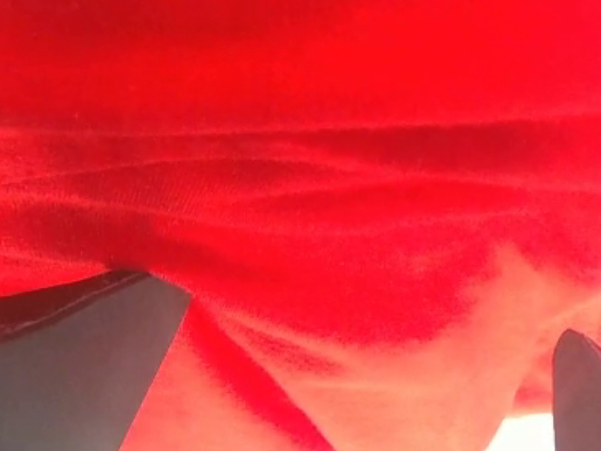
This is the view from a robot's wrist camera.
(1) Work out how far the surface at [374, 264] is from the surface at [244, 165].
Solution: 1.4 inches
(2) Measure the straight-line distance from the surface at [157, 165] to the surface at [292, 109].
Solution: 1.1 inches
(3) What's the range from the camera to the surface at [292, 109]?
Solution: 4.1 inches
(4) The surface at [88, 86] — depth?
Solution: 4.1 inches
